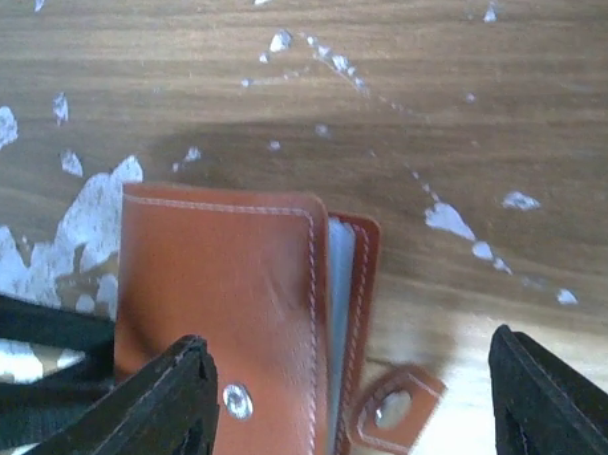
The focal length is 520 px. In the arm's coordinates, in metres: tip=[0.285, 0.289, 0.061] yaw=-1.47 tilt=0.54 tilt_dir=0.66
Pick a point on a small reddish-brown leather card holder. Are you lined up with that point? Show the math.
Small reddish-brown leather card holder: at (259, 272)
Spot straight below the gripper: (407, 304)
Error right in the image ≈ -0.028 m
Error up in the image ≈ 0.013 m
Image right, in the arm's axes = (cos(yaw), sin(yaw)) = (cos(-1.47), sin(-1.47)) = (0.101, -0.995)
Image up, in the arm's axes = (-sin(yaw), cos(yaw)) = (0.995, 0.101)
Move = error right * image right + error up * image up = -0.028 * (0.101, -0.995) + 0.013 * (0.995, 0.101) = (0.010, 0.029) m
New position = tip + move = (0.285, 0.289) + (0.010, 0.029) = (0.295, 0.318) m
Length of the move = sqrt(0.010^2 + 0.029^2) = 0.031 m
Lined up (within 0.02 m)? 0.031 >= 0.02, so no
